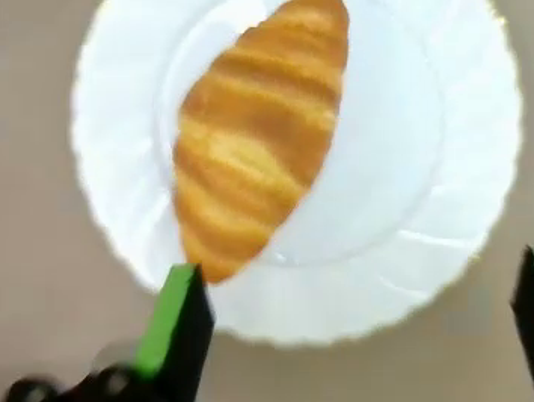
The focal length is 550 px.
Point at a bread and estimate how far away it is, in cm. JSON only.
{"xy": [257, 118], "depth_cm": 22.4}
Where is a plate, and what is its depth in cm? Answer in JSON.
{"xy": [402, 207], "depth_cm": 27.2}
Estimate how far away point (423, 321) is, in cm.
28.2
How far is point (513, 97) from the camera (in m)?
0.269
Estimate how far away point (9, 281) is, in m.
0.266
